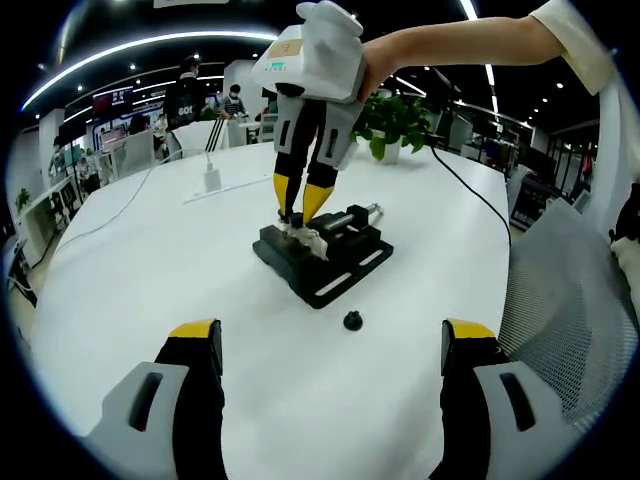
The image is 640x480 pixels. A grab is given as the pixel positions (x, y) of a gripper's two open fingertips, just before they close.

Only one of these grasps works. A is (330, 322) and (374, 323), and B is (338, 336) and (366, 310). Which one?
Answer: B

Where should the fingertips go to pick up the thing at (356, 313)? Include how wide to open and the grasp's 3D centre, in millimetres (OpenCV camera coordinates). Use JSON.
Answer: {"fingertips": [[333, 340], [369, 307]], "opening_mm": 55, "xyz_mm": [24, 85, 188]}

